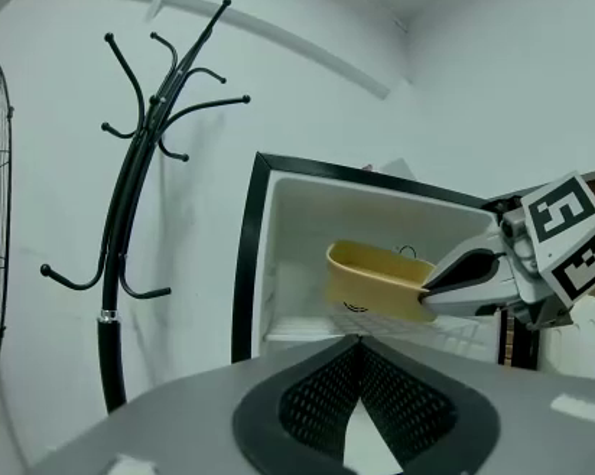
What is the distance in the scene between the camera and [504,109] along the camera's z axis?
1.712 feet

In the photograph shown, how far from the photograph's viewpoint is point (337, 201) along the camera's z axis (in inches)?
11.93

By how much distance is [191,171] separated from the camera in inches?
25.84

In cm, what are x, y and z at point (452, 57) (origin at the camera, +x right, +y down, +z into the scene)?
(75.2, -98.7, 74.8)

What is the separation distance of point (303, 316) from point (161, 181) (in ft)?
1.868

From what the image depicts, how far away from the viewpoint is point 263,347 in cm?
24.5

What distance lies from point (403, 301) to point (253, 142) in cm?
70.0

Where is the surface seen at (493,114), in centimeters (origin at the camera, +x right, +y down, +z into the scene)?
(75.7, -51.7, 57.2)

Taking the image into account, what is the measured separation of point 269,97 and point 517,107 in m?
0.969

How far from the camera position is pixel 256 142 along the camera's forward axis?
0.729 m

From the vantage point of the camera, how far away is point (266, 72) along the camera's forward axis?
30.35 inches

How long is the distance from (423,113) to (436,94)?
12.5 centimetres

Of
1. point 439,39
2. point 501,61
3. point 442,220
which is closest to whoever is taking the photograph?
point 442,220

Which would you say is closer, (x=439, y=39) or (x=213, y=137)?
(x=213, y=137)

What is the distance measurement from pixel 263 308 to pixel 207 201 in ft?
1.646

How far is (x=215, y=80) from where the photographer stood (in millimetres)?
702

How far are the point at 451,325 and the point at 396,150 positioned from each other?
88.8cm

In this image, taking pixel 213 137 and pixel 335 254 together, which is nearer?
pixel 335 254

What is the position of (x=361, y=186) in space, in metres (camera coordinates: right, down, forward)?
(0.079, -0.064, 0.259)

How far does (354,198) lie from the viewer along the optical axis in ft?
0.938

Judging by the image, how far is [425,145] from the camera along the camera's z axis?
3.005 feet

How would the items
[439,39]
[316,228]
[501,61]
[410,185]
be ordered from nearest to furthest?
[410,185] → [316,228] → [501,61] → [439,39]
